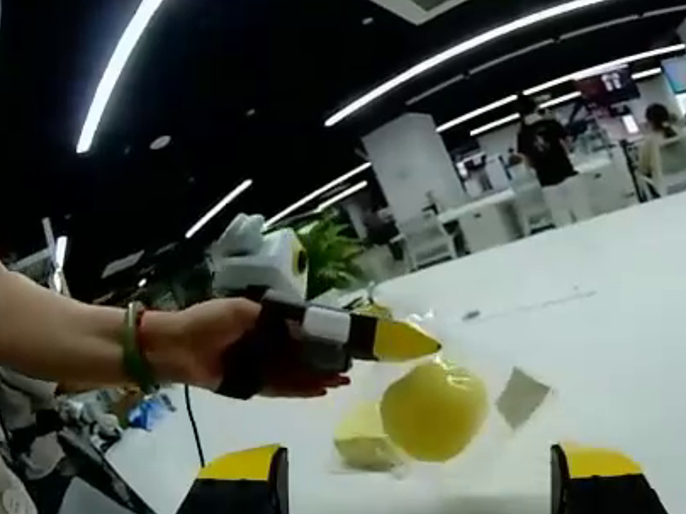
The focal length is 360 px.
I'm trying to tell which is farther from the camera, point (644, 85) or point (557, 372). point (644, 85)
For my depth test, please say which of point (522, 185) and point (551, 262) is the farther object. point (522, 185)
Distance from point (659, 421) to point (189, 341) in cm? A rough figure will do. Don't use digits. thirty-nine centimetres
From this vantage point, how far off is point (189, 341) in cm? A rough figure will do. Don't use digits. twenty-five centimetres
Say which is nearer to the lens: point (180, 407) or point (659, 421). point (659, 421)
Say how far point (644, 85) is from point (522, 185). (Unit: cm) A rough figure will do. Don't use digits. four hundred ten centimetres
Point (551, 262) is how far from point (557, 372) in cm? A rough figure will do. Don't use digits. forty-eight centimetres
